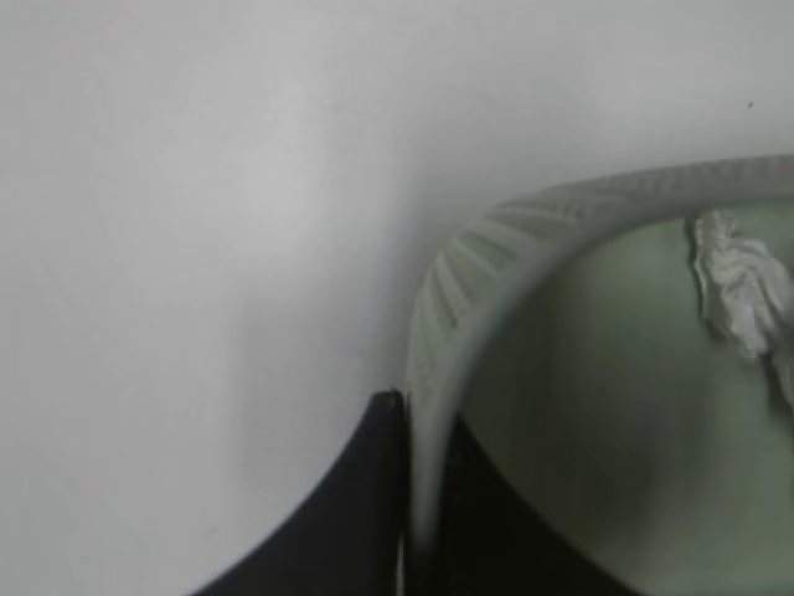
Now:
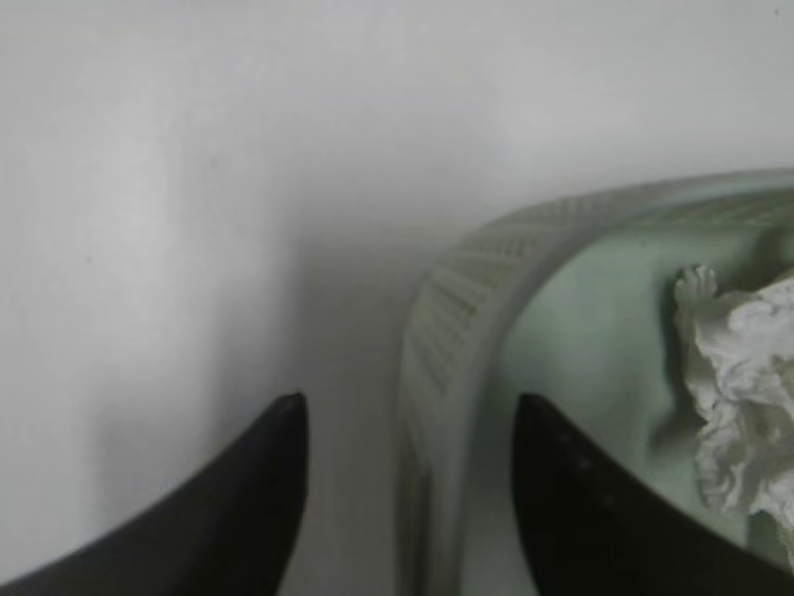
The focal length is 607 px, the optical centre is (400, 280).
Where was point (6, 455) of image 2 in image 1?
[276, 279]
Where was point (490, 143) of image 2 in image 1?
[676, 51]
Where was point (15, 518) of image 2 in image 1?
[277, 328]
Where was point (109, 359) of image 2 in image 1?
[353, 214]
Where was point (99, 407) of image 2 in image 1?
[343, 251]
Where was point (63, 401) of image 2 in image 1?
[318, 243]
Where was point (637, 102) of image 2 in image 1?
out of view
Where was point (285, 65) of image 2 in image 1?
out of view
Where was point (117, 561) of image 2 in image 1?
on the gripper
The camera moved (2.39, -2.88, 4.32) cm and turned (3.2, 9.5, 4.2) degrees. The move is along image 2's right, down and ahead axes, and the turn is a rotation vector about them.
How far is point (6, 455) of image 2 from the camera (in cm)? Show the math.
In image 1: (276, 279)
Lens distortion: small
Without the rotation = (276, 279) rotated by (-3.2, -9.5, -4.2) degrees = (168, 327)
Parallax in x = 168 − 6 = 162 px
Pixels from centre = 168 − 400 = -232 px
Depth = (focal length × move right − pixels from centre × move ahead) / parallax = (607 × 2.39 − (-232) × 4.32) / 162 = (1450.73 − (-1002.24)) / 162 = 2452.97 / 162 = 15.1 cm
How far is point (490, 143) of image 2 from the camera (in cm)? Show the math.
In image 1: (676, 51)
Lens distortion: small
Without the rotation = (676, 51) rotated by (-3.2, -9.5, -4.2) degrees = (544, 86)
Parallax in y = 86 − 143 = -57 px
Pixels from centre = 86 − 280 = -194 px
Depth = (focal length × move down − pixels from centre × move ahead) / parallax = (607 × (-2.88) − (-194) × 4.32) / (-57) = (-1748.16 − (-838.08)) / (-57) = -910.08 / (-57) = 16.0 cm
